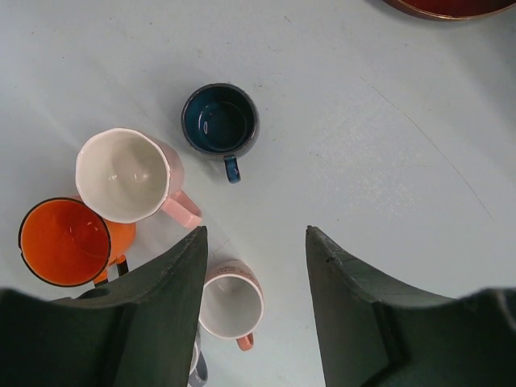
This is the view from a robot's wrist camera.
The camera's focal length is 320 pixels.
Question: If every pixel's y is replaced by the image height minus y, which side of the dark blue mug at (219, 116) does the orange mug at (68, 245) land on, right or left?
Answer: left

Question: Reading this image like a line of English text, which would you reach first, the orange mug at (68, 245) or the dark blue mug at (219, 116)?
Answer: the orange mug

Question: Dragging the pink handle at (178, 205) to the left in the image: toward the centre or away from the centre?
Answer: away from the centre

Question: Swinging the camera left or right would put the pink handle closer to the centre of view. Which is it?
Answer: left

